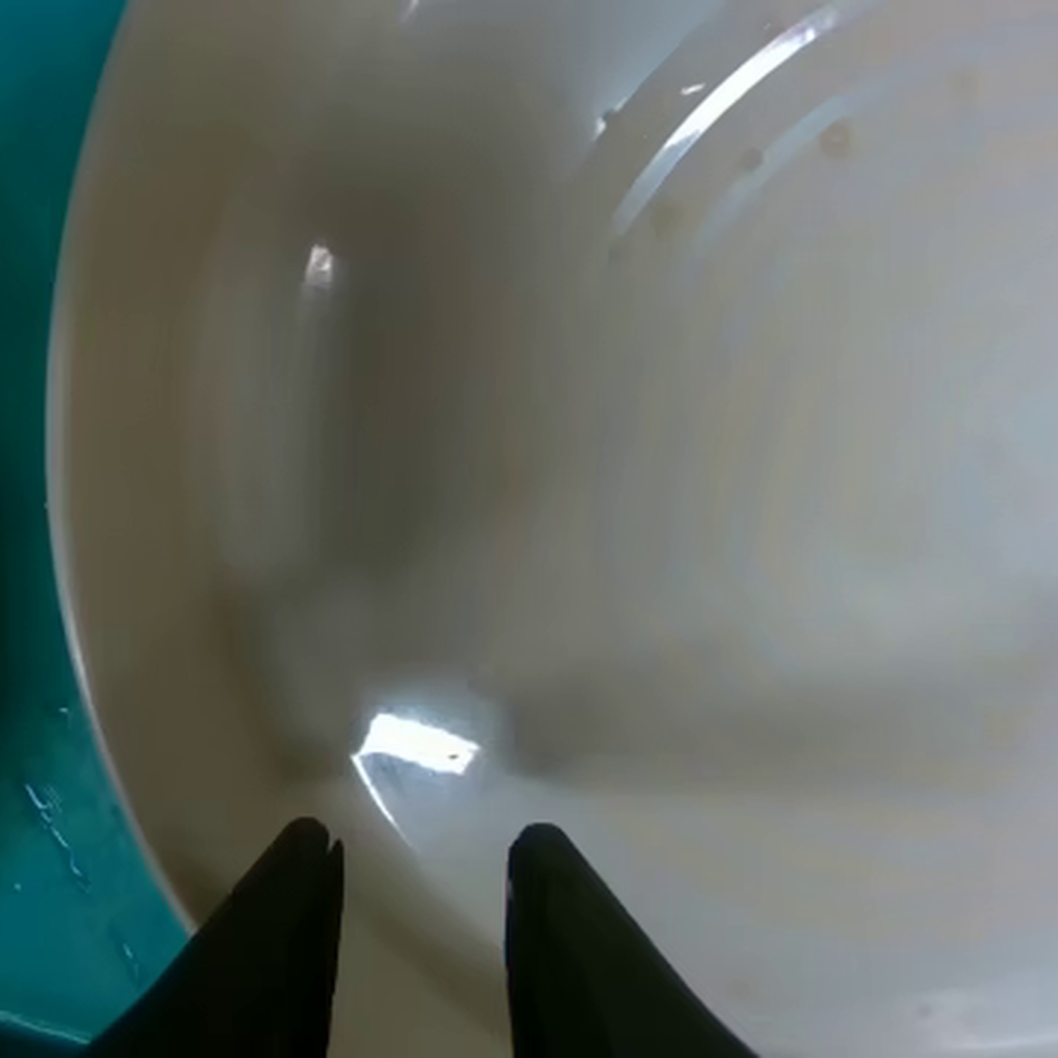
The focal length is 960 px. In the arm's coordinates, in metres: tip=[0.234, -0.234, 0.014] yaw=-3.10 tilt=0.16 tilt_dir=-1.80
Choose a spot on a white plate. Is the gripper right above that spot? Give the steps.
White plate: pixel (703, 398)
Going straight down, the gripper lands at: (411, 786)
Offset right in the picture ≈ 0.031 m
Offset up in the picture ≈ 0.045 m
Picture right, in the arm's axes = (cos(yaw), sin(yaw)) = (cos(-3.10), sin(-3.10)) = (-0.999, -0.042)
Picture up, in the arm's axes = (-sin(yaw), cos(yaw)) = (0.042, -0.999)
Move = offset right * picture right + offset up * picture up = 0.031 * (-0.999, -0.042) + 0.045 * (0.042, -0.999) = (-0.029, -0.046) m
Target = tip + move = (0.234, -0.234) + (-0.029, -0.046) = (0.205, -0.280) m
Distance to move = sqrt((-0.029)^2 + (-0.046)^2) = 0.054 m
Lined up (within 0.02 m)? 0.054 >= 0.02, so no
